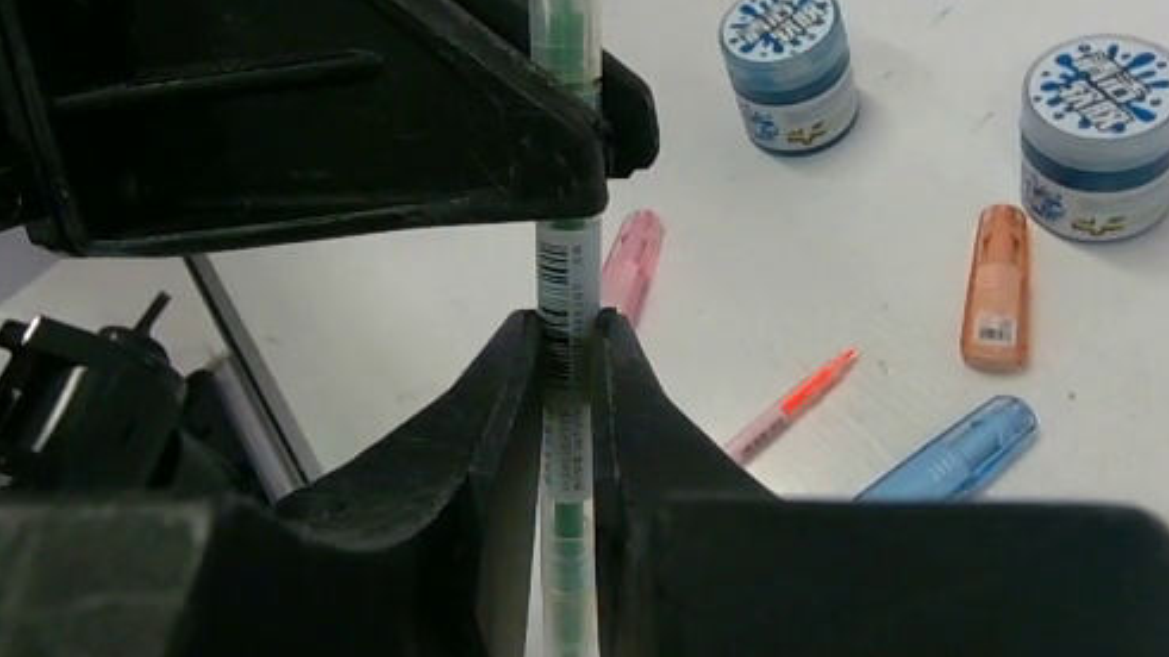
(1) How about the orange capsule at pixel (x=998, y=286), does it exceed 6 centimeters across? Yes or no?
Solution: no
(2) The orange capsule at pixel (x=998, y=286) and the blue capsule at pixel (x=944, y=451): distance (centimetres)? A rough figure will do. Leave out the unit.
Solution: 8
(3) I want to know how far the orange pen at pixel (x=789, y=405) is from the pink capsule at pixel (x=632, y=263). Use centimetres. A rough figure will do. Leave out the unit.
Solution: 12
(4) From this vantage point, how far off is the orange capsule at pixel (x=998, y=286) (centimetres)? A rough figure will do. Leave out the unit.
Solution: 41
